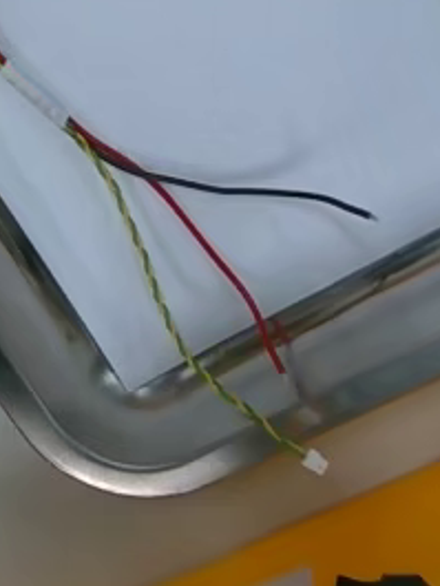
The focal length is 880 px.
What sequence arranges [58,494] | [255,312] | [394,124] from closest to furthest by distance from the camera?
[394,124], [255,312], [58,494]

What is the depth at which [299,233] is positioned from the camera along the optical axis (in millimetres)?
254

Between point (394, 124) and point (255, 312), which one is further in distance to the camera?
point (255, 312)

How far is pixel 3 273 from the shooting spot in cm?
24.8

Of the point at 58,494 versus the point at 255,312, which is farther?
the point at 58,494

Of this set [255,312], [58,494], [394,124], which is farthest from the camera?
[58,494]

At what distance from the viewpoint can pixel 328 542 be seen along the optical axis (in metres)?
0.28

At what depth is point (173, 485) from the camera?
0.837 feet

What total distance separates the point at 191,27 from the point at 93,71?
0.03 metres

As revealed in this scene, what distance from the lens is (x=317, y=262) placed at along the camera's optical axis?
257 millimetres

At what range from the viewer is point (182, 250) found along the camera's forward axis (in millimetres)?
257

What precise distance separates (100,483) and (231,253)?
75 millimetres

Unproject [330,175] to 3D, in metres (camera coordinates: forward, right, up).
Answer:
(0.247, 0.031, 0.033)

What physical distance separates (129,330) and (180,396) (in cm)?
2.5

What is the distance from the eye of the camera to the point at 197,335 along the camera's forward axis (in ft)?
0.88

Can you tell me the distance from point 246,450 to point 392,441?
57 millimetres

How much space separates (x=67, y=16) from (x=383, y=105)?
0.295 feet

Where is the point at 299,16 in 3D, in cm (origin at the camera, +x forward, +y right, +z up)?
(22.9, 2.1, 7.4)

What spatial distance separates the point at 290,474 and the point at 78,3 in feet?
0.53

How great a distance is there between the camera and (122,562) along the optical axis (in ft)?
1.00

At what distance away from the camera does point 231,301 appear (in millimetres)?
263

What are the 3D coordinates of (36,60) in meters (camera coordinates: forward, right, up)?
(0.235, -0.051, 0.065)
